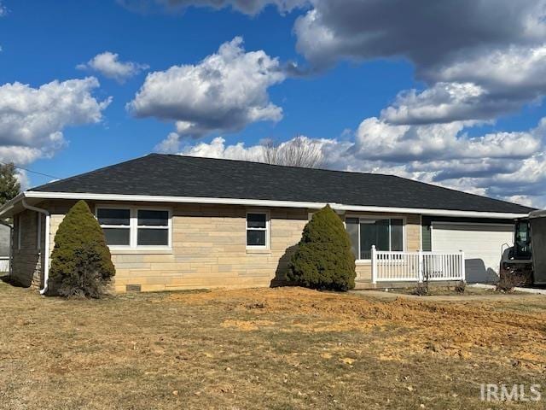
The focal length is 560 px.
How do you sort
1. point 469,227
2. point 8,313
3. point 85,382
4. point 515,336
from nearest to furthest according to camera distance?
point 85,382 → point 515,336 → point 8,313 → point 469,227

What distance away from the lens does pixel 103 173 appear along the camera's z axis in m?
16.2

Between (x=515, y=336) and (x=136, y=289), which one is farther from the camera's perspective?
(x=136, y=289)

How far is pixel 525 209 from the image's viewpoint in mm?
22578

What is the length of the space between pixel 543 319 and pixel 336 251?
627 centimetres

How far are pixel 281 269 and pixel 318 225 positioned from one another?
6.88 feet

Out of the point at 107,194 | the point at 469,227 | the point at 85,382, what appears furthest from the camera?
the point at 469,227

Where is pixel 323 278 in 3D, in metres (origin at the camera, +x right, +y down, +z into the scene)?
(1.41, 2.03, 15.57)

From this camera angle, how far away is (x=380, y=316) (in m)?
10.9

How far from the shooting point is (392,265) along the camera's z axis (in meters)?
17.7

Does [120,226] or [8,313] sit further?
[120,226]

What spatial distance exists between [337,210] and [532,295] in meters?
6.17

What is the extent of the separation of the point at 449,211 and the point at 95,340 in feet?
47.8

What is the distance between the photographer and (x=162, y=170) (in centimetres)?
1791

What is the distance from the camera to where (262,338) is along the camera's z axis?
8.48 metres

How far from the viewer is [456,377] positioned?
632cm

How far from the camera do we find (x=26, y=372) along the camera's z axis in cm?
641

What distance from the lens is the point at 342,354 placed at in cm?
750

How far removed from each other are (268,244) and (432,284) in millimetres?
5472

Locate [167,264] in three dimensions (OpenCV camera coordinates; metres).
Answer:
(-2.95, 1.66, 15.66)

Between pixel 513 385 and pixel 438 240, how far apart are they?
14788mm

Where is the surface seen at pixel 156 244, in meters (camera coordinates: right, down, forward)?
(-3.25, 1.11, 15.64)
